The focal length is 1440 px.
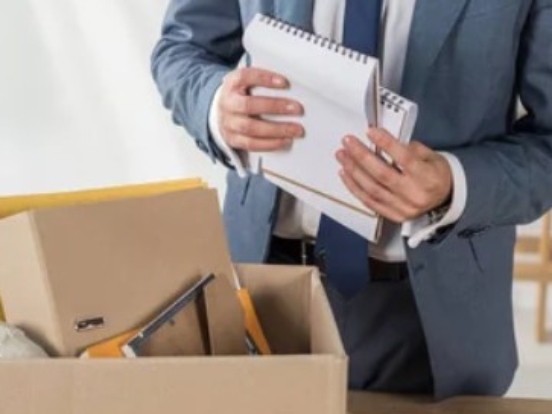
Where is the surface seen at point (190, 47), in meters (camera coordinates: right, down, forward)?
(-0.12, -0.22, 2.02)

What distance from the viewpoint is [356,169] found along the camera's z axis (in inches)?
61.9

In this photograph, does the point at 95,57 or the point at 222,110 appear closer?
the point at 222,110

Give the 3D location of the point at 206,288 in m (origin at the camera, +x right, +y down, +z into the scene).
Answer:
(-0.07, 0.08, 1.39)

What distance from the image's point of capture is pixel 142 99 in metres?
4.27

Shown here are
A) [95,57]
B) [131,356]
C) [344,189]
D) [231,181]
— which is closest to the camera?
[131,356]

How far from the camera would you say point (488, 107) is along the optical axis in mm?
1858

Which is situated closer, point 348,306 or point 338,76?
point 338,76

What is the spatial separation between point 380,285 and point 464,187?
29cm

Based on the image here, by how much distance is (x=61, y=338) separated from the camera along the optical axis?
129 cm

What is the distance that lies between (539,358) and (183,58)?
2.29 meters

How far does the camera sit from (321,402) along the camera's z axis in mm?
1239

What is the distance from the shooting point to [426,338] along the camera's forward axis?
6.00ft

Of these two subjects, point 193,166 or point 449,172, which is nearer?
point 449,172

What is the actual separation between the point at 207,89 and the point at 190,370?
2.20 feet

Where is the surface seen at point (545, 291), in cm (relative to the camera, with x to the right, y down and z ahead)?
(76, 24, 406)

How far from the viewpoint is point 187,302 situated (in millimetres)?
1381

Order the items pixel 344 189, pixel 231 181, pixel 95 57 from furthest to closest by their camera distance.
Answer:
1. pixel 95 57
2. pixel 231 181
3. pixel 344 189

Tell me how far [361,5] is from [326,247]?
0.31 meters

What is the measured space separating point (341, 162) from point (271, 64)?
0.44 ft

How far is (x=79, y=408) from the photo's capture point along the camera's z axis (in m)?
1.22

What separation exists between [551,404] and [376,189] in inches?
13.0

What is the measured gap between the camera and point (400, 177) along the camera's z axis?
5.10 feet
